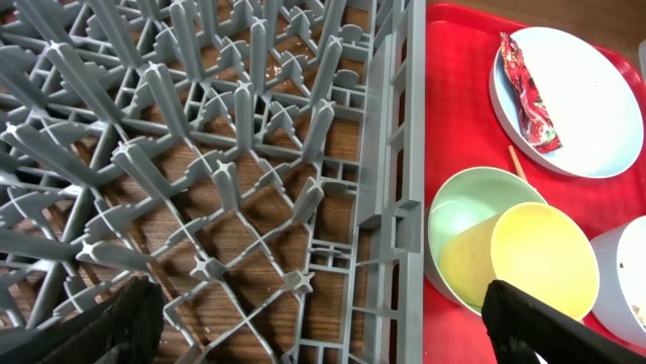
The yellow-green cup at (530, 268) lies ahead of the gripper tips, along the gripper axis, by 4.3in.
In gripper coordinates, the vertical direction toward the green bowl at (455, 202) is down.
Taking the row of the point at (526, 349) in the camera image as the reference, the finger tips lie above it.
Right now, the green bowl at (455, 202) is 9.4in from the gripper tips.
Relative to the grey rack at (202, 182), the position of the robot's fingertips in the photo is lower.
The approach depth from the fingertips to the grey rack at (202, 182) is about 6.7in.
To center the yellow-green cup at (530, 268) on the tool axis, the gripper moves 5.8in right and 3.3in down.
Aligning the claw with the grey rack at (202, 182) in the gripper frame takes 3.9in left and 1.8in down.
